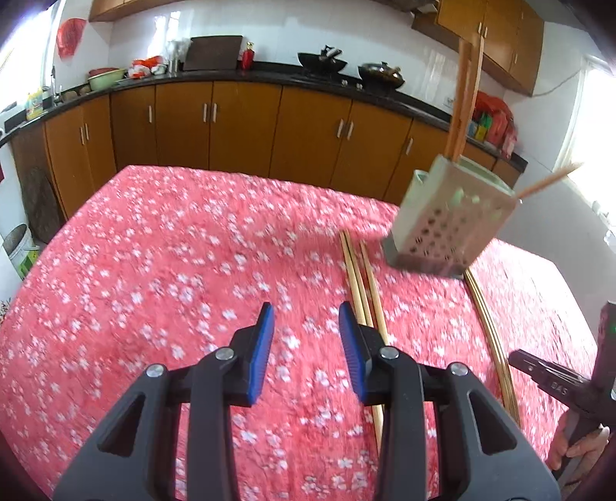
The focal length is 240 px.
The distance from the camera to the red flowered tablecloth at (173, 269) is 8.0 in.
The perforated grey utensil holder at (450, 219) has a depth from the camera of 8.6 in.
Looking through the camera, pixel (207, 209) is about 11.0 in away.
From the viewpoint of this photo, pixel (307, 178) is 55.2 in away.
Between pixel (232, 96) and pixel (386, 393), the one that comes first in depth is pixel (386, 393).
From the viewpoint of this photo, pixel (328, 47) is 39.8 in away.
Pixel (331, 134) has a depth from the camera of 47.6 in.
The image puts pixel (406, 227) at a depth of 9.7 in.
